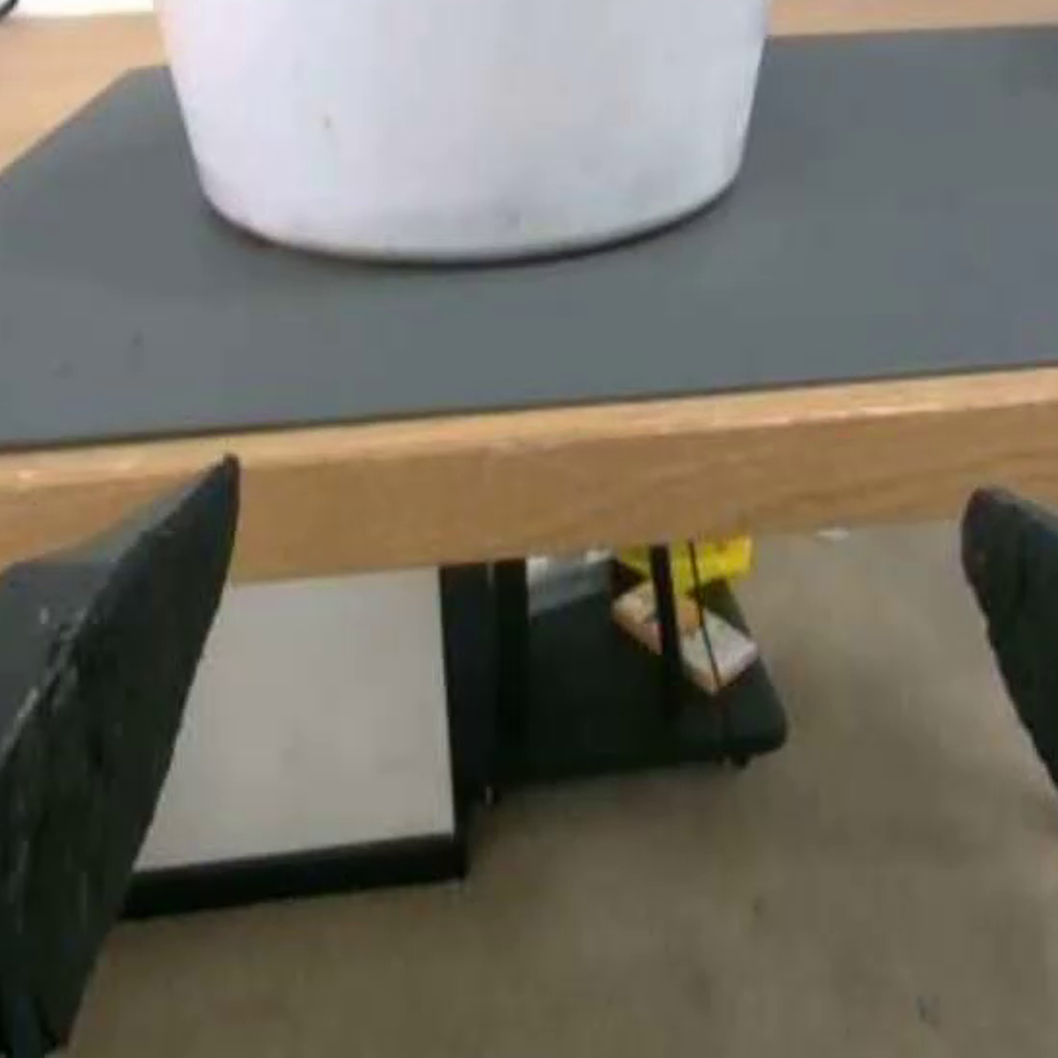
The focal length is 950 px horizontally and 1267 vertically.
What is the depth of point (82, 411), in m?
0.222
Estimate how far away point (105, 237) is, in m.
0.315
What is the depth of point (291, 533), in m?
0.218
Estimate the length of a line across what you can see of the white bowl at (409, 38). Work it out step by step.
Real span ≈ 17.8 cm
Edge pixels: (165, 38), (762, 38)
Span in pixels = 762 − 165 = 597 px
